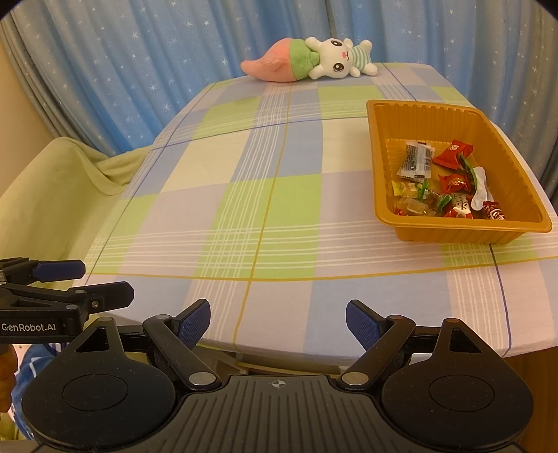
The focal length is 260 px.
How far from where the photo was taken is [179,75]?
852mm

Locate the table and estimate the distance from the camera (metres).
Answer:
(244, 195), 0.386 metres

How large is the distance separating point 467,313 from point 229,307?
0.256 metres

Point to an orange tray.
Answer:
[384,167]

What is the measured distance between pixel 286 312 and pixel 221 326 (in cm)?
7.2

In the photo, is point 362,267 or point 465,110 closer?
point 362,267

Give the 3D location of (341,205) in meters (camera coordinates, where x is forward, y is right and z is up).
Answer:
(0.332, 0.082, 0.047)

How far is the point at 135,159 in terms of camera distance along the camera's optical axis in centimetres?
105.2

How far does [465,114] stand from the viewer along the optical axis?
31.6 cm

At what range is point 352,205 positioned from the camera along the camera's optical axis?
32.7 cm

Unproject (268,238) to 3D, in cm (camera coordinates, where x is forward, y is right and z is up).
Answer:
(32.6, -1.2, 0.4)

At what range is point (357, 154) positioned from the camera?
38.7 centimetres

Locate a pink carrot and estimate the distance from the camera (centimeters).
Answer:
(307, 62), 56.8 centimeters

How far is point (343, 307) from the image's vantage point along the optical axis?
0.822ft

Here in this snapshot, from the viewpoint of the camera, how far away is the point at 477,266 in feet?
0.759

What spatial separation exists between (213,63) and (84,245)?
3.183ft

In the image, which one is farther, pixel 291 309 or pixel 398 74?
pixel 398 74

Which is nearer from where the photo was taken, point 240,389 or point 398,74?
point 240,389

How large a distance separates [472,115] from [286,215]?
36.4 centimetres

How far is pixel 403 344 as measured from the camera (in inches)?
2.88
